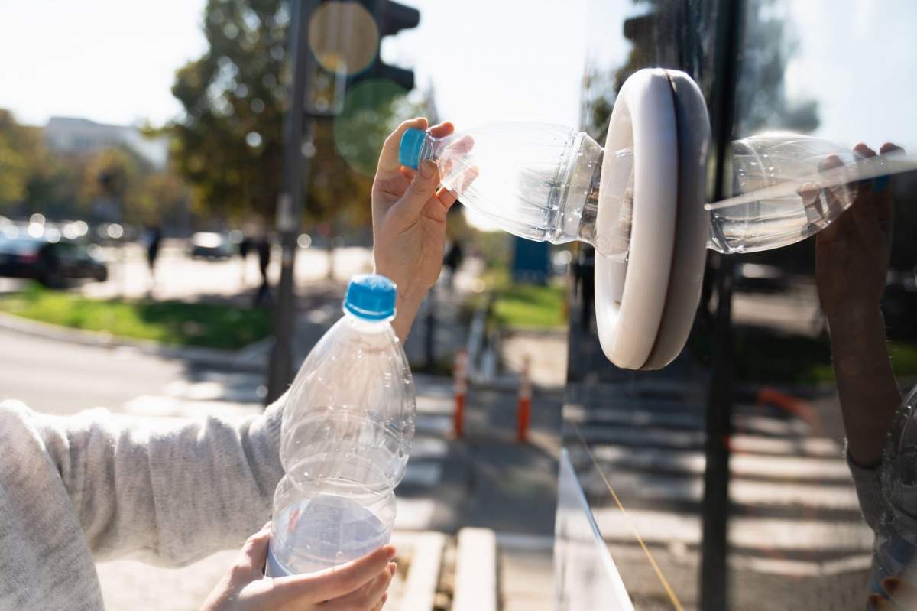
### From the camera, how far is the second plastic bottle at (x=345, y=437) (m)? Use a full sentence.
The distance between the lens and the second plastic bottle at (x=345, y=437) is 0.736 metres.

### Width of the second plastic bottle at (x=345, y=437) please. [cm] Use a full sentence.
Width-wise, the second plastic bottle at (x=345, y=437) comes in at 8.6 centimetres.

